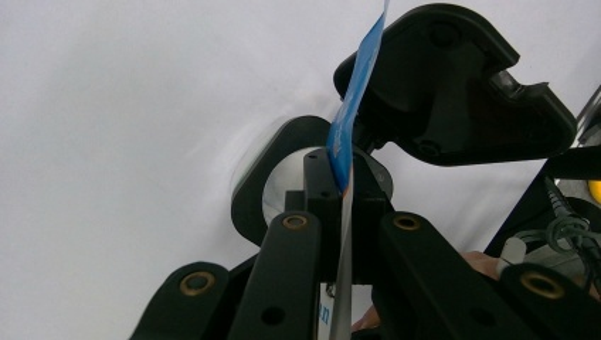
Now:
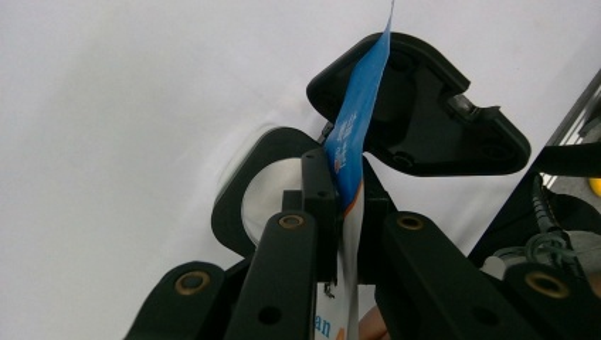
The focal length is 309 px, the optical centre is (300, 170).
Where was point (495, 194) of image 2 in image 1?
[508, 190]
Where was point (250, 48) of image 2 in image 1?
[265, 40]
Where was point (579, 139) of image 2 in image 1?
[579, 145]
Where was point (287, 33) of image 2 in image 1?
[302, 25]
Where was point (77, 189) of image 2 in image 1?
[88, 182]
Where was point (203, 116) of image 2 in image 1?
[217, 109]
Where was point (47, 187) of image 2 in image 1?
[57, 180]
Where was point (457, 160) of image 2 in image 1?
[491, 145]
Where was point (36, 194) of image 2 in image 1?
[46, 187]
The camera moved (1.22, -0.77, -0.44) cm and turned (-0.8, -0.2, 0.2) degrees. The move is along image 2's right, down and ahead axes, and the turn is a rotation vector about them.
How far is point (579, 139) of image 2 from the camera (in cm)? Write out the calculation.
Same point in image 1: (579, 145)
Lens distortion: small
With the camera's turn undone = (579, 145) rotated by (0.8, 0.2, -0.2) degrees = (581, 140)
Parallax in x = 581 − 579 = 2 px, too small to triangulate
Depth by eye ≈ 114.5 cm
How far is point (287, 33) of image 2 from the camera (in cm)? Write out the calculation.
Same point in image 1: (302, 25)
Lens distortion: small
With the camera's turn undone = (302, 25) rotated by (0.8, 0.2, -0.2) degrees = (303, 20)
Parallax in x = 303 − 287 = 16 px
Pixels from centre = 303 − 300 = 3 px
Depth = (focal length × move right − pixels from centre × move ahead) / parallax = (309 × 1.22 − 3 × (-0.44)) / 16 = (376.98 − (-1.32)) / 16 = 378.3 / 16 = 23.6 cm
